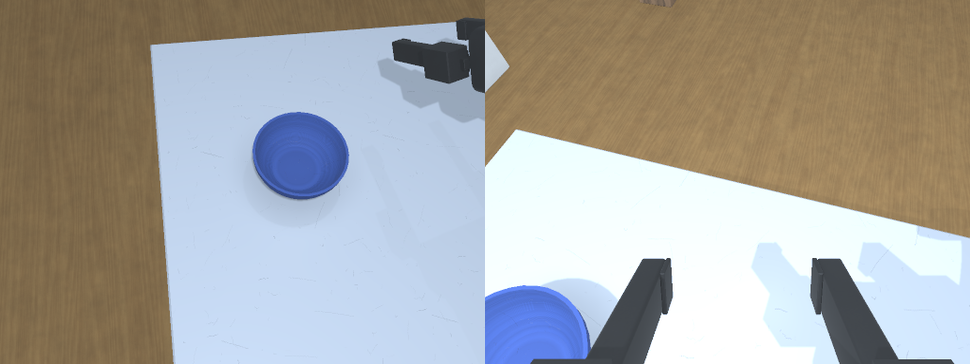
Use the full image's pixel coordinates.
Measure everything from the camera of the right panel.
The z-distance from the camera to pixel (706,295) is 294 millimetres.
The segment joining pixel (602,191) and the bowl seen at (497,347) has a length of 149 millimetres.
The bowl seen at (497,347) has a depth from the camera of 273 millimetres.
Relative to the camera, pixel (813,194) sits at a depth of 1292 millimetres.
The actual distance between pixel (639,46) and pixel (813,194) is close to 1161 millimetres.
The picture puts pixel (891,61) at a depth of 1670 millimetres.
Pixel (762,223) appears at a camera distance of 328 millimetres.
